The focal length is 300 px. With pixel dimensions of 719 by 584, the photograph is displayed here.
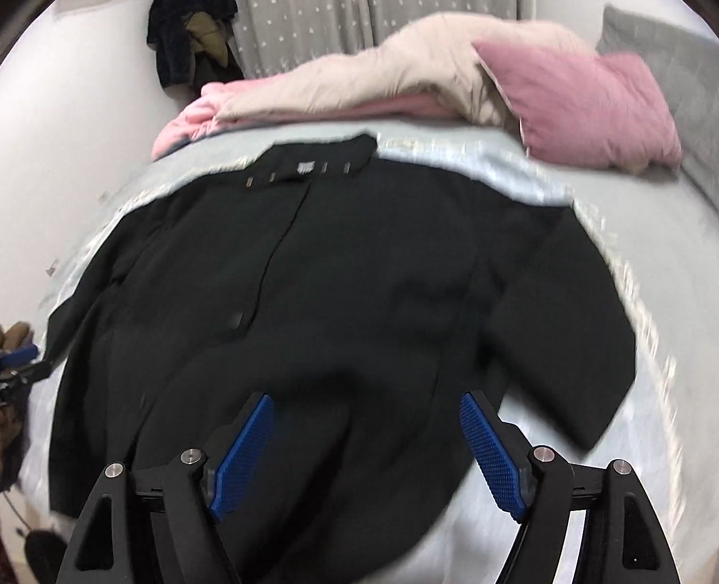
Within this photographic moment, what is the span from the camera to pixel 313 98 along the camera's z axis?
26.84 inches

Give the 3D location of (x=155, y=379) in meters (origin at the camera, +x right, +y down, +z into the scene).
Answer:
(-0.257, 0.104, 0.300)

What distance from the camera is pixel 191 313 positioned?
35.3cm

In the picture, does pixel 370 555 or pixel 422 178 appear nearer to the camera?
pixel 370 555

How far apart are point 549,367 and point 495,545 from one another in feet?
0.53

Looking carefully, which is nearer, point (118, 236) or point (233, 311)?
point (233, 311)

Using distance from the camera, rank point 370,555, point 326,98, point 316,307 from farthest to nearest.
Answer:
point 326,98, point 316,307, point 370,555

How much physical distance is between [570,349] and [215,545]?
264 millimetres

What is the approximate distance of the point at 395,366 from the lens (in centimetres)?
27.8

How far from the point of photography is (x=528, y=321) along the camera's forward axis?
0.22 meters

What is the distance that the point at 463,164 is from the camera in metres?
0.51

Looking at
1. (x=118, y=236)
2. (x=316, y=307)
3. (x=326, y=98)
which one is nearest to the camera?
(x=316, y=307)

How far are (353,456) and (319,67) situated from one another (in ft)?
3.29

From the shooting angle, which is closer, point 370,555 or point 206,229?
point 370,555

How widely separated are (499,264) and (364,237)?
0.17 metres

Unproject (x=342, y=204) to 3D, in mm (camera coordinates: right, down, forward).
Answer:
(-25, -123, 410)

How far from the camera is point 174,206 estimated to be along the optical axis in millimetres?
488

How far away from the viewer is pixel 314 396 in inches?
10.50

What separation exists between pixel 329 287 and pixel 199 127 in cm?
88.2

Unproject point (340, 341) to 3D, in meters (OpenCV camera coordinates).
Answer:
(-0.020, 0.051, 0.305)

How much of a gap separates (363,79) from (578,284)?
68.8cm

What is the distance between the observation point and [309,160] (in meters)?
0.51

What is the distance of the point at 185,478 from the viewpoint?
0.06 metres
